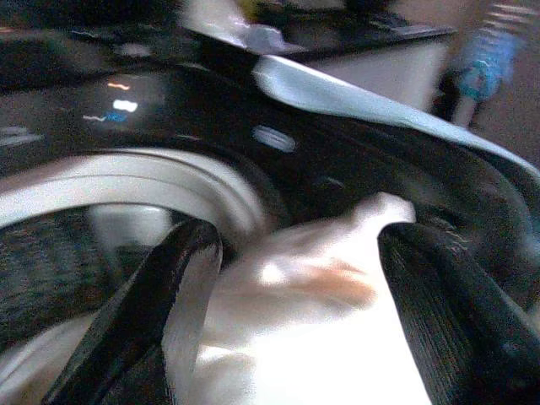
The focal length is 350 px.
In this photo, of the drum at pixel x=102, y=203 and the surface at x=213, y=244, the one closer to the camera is the surface at x=213, y=244.
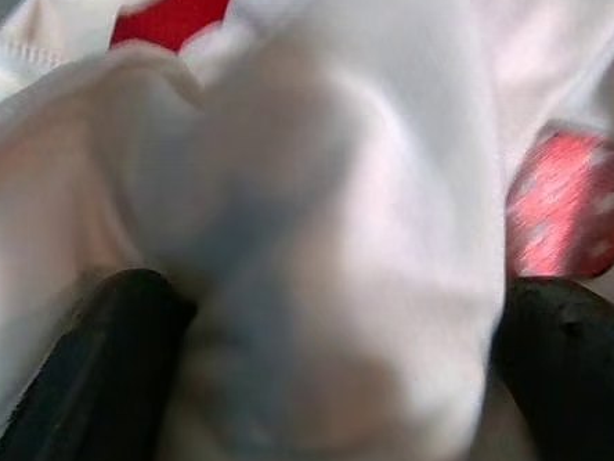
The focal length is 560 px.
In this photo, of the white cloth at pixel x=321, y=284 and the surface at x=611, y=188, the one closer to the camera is the white cloth at pixel x=321, y=284.
